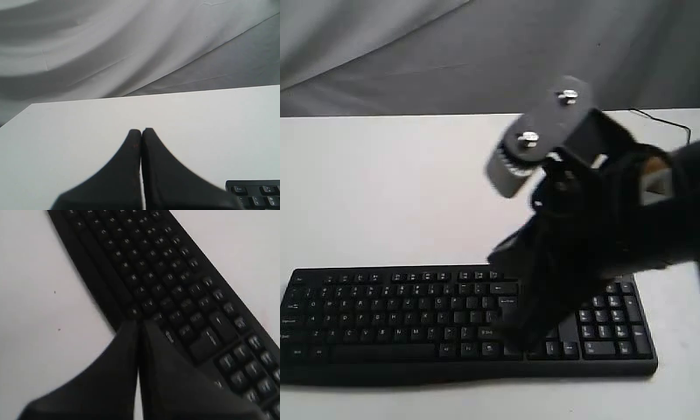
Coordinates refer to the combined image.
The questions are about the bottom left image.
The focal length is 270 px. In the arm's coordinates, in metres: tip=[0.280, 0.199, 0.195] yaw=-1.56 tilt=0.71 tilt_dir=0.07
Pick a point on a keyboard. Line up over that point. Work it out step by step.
Keyboard: pixel (141, 249)
Spot straight below the gripper: (141, 368)
Offset right in the image ≈ 0.000 m
Offset up in the image ≈ 0.144 m
Image right, in the arm's axes = (cos(yaw), sin(yaw)) = (cos(-1.56), sin(-1.56)) = (0.011, -1.000)
Image up, in the arm's axes = (-sin(yaw), cos(yaw)) = (1.000, 0.011)
Move = offset right × image right + offset up × image up = 0.000 × (0.011, -1.000) + 0.144 × (1.000, 0.011) = (0.144, 0.002) m
Target = tip + move = (0.280, 0.199) + (0.144, 0.002) = (0.424, 0.201) m
Distance to move = √(0.144² + 0.002²) = 0.144 m
Lined up already (within 0.02 m)? 0.144 ≥ 0.02, so no
